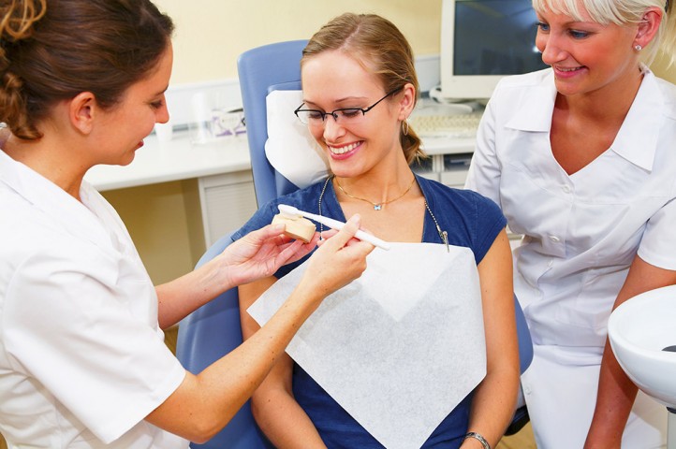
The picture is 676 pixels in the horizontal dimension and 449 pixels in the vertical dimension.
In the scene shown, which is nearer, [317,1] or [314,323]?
[314,323]

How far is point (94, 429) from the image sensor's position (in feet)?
3.11

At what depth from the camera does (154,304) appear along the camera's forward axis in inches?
43.7

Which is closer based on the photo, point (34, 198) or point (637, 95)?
point (34, 198)

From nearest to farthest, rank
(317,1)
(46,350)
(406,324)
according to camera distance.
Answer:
(46,350), (406,324), (317,1)

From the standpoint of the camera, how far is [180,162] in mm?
2387

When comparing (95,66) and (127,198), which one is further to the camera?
(127,198)

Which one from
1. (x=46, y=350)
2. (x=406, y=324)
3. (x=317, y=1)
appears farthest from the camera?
(x=317, y=1)

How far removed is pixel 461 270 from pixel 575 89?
42cm

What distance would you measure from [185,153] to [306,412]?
1.36 m

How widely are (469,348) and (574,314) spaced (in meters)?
0.34

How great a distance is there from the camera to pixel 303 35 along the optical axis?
2.88 meters

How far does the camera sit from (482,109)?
2879 mm

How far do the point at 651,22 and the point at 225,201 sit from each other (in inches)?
56.5

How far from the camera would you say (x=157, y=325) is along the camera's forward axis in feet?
3.84

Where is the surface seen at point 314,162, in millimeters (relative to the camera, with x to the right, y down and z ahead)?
(-50, -131, 1537)

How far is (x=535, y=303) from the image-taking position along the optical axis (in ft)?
5.32

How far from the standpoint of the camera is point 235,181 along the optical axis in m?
2.37

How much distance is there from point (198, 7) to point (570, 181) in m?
1.76

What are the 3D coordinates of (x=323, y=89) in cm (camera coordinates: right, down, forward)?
(-3, -25, 133)

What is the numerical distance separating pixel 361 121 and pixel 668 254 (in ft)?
2.06

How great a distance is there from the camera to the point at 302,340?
1.34 meters

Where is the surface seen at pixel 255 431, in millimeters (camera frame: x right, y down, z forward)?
(-156, 391, 1377)
